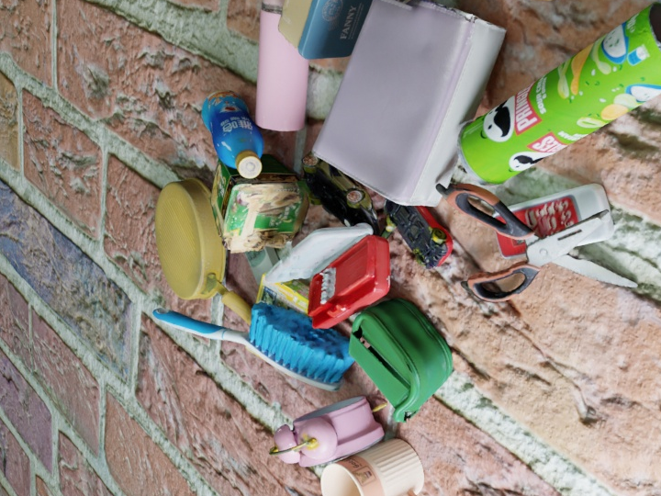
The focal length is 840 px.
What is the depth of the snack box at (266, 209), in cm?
115.4
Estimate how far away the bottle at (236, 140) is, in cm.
111.9
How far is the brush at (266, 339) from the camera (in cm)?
116.6
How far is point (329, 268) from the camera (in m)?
0.991
